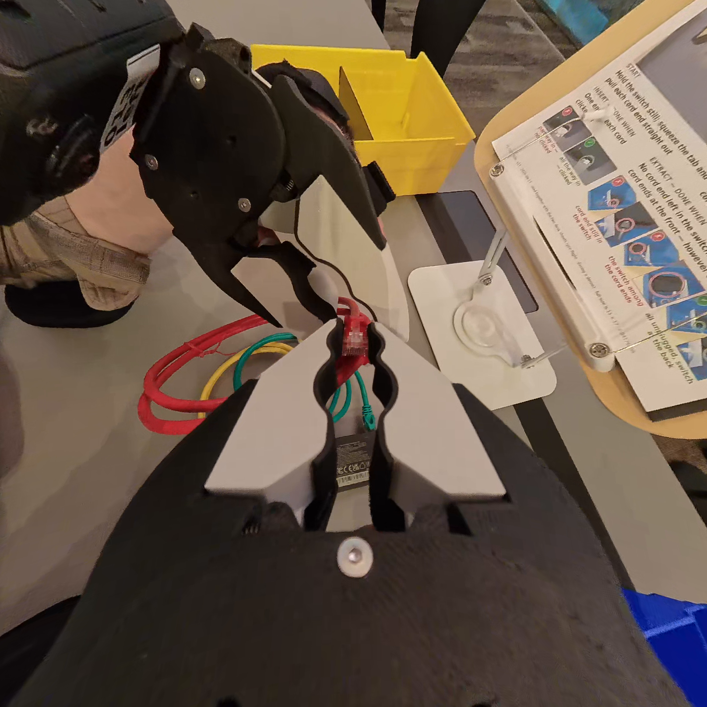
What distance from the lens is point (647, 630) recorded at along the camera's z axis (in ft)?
0.752

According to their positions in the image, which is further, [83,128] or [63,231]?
[63,231]

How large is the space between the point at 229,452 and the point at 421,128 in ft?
2.080

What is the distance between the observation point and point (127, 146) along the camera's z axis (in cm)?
19.3

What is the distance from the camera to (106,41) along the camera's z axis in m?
0.076

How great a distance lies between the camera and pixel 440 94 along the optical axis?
18.43 inches

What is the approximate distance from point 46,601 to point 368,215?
0.401 meters

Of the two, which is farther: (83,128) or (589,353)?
(589,353)

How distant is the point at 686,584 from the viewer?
345 millimetres

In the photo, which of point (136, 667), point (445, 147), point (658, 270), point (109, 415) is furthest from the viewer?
point (445, 147)

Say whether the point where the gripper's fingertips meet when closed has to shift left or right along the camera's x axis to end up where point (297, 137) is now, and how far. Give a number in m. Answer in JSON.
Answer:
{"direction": "left", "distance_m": 0.023}

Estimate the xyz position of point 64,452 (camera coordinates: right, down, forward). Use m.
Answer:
(-0.286, 0.098, 0.294)

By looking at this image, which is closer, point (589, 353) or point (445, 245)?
point (589, 353)

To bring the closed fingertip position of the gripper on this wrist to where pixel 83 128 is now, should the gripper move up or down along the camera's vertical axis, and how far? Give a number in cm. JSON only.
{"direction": "up", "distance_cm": 4.1}

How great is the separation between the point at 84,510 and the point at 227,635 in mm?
353

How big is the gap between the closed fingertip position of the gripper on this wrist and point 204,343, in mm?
128

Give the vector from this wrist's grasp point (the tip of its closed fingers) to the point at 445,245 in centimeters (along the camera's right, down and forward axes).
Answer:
(14.8, -16.0, 32.8)

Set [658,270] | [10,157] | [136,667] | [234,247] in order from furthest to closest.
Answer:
[658,270] → [234,247] → [10,157] → [136,667]

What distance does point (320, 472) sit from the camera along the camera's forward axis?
7.1 centimetres

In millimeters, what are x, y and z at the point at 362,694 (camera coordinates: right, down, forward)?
(1, 43, 37)

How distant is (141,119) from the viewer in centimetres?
11.8

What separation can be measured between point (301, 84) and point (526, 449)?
0.170 metres

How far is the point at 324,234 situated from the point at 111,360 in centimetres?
33.2

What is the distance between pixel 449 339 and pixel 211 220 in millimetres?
341

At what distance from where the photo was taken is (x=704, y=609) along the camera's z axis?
24.9cm

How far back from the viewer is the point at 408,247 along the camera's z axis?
0.466m

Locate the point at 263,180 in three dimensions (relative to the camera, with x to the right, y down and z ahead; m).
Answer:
(-0.038, -0.072, 0.124)
